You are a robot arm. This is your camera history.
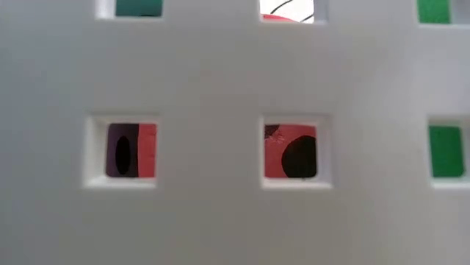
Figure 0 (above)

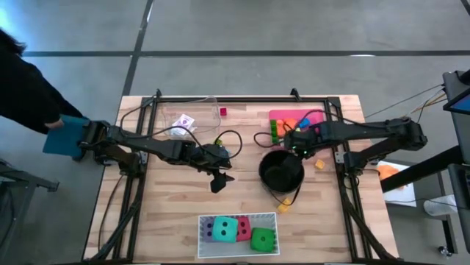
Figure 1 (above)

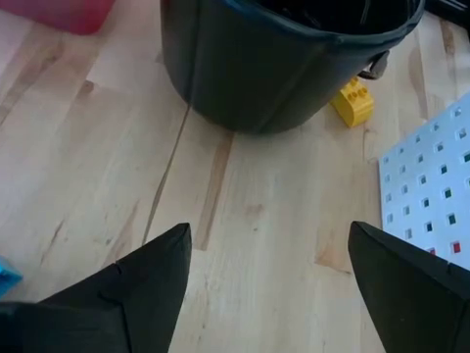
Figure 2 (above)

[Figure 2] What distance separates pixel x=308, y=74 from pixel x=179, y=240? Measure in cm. 14.4 cm
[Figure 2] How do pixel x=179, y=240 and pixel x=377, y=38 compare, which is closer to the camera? pixel x=179, y=240
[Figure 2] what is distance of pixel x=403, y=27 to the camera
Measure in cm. 18.8 cm
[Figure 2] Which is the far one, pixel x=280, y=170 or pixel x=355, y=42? pixel x=280, y=170
